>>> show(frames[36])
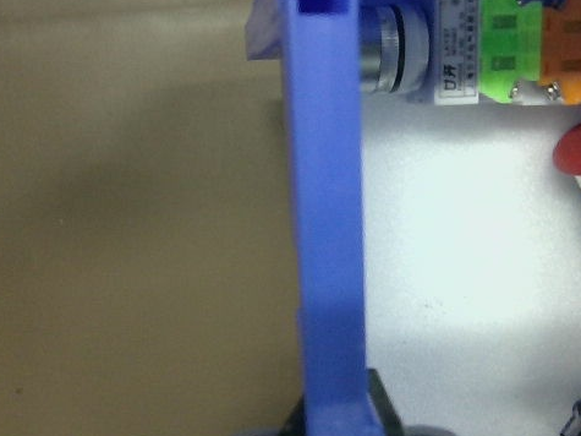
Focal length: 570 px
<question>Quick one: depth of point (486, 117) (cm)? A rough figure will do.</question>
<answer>28</answer>
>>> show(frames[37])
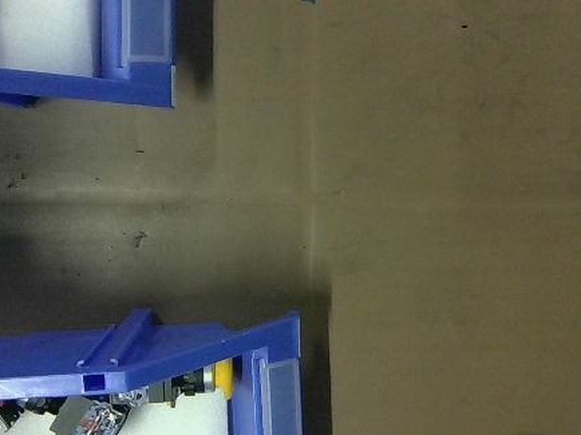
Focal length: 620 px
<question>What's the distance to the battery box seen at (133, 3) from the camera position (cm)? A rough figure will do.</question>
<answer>35</answer>
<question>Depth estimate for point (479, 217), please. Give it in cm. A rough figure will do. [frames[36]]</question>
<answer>29</answer>
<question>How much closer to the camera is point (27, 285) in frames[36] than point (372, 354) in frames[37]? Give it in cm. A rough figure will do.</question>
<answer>15</answer>
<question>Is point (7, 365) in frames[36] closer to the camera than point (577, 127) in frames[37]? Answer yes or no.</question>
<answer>yes</answer>
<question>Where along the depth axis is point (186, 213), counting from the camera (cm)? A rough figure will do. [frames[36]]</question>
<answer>29</answer>
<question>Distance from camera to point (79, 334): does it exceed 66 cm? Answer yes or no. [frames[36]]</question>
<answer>no</answer>
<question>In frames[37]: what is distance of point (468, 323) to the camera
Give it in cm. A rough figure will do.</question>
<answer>45</answer>
